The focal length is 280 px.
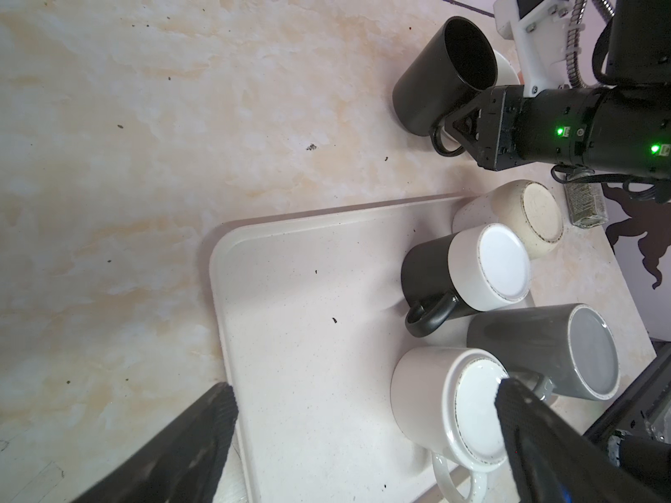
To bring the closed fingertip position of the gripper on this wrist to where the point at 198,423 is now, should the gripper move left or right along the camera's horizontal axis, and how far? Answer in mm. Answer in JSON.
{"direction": "left", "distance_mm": 47}

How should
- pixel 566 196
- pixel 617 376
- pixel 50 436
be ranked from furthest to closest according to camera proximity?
pixel 566 196
pixel 617 376
pixel 50 436

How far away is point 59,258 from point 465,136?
371 millimetres

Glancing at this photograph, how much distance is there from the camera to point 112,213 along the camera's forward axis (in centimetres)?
23.9

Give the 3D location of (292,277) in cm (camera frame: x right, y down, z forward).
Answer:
(-3.8, 2.2, 27.1)

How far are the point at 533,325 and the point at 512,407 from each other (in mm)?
224

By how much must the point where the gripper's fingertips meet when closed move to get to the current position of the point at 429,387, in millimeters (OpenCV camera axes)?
(69, 57, 132)

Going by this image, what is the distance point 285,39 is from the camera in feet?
1.116

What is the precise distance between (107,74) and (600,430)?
694mm

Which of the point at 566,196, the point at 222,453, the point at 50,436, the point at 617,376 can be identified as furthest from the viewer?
the point at 566,196

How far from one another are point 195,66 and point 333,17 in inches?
8.13

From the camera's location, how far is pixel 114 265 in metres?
0.232

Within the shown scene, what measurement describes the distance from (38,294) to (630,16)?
0.411 m

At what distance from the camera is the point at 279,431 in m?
0.239

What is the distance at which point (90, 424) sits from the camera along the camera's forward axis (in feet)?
0.681

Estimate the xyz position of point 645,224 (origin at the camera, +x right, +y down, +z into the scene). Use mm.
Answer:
(624, -49, 497)

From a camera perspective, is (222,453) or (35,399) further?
(35,399)

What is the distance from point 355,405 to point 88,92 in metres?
0.342

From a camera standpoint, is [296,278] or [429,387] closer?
[429,387]

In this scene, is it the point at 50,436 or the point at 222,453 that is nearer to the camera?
the point at 222,453

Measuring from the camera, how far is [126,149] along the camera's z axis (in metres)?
0.253

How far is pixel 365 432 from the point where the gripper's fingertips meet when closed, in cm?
19.7

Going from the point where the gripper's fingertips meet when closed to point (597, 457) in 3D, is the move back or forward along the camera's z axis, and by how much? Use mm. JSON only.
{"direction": "back", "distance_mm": 35}

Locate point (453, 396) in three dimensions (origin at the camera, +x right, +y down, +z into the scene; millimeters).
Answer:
(91, 103, 209)

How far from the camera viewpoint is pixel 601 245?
0.488 metres

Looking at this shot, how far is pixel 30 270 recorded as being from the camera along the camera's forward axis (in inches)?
8.51

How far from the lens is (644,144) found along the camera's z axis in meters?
0.159
